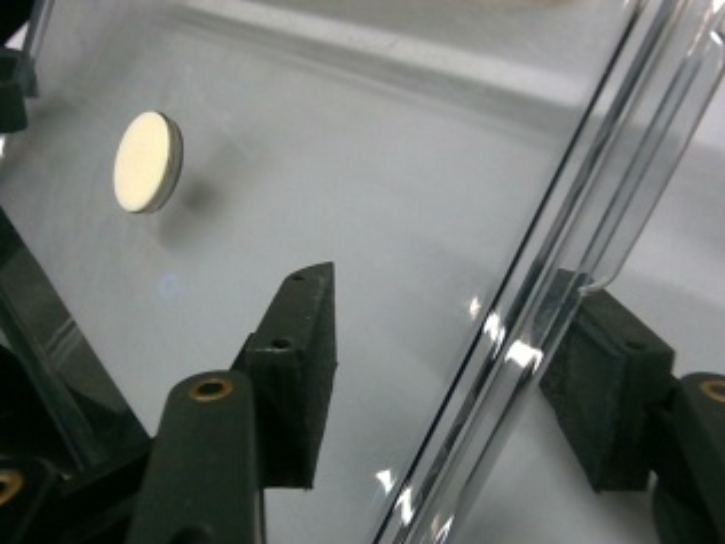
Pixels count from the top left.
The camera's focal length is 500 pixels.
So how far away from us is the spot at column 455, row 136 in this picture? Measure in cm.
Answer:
The spot at column 455, row 136 sits about 15 cm away.
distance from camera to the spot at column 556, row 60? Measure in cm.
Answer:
About 15 cm.
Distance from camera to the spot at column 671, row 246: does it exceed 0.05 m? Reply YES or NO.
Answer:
YES
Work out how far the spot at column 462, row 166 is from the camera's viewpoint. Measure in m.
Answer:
It's 0.14 m away.
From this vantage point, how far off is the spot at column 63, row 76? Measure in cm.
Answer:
30 cm.
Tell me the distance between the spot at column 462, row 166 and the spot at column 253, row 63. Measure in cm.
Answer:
Straight line: 12 cm.
